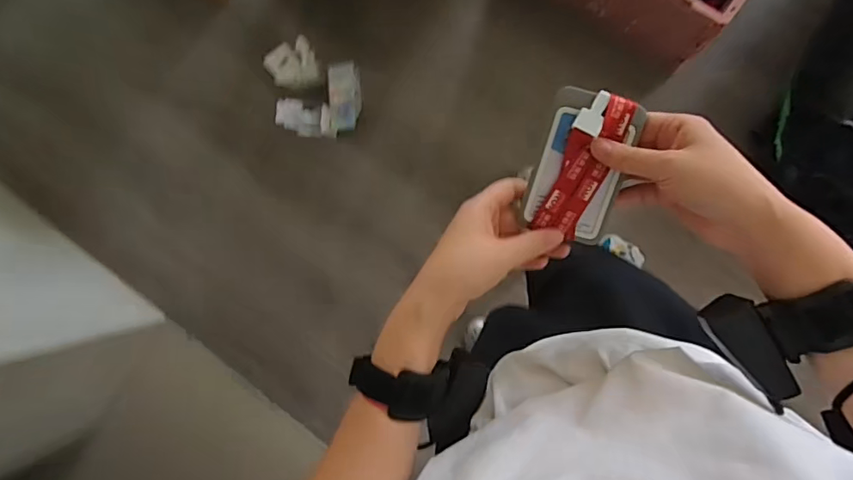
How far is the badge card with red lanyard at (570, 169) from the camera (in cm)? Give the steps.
Edge pixels: (614, 94), (566, 239)
True size ≈ 11.7 cm
Size in pixels = √((614 - 566)² + (239 - 94)²) = 153 px
Focal length ≈ 510 px
Distance = focal length · true size / size in pixels = 510 · 11.7 / 153 = 39.0 cm
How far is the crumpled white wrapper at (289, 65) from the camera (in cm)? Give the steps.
Edge pixels: (284, 42), (305, 89)
True size ≈ 13.2 cm
Size in pixels = √((305 - 284)² + (89 - 42)²) = 51 px
Distance = focal length · true size / size in pixels = 510 · 13.2 / 51 = 132.0 cm
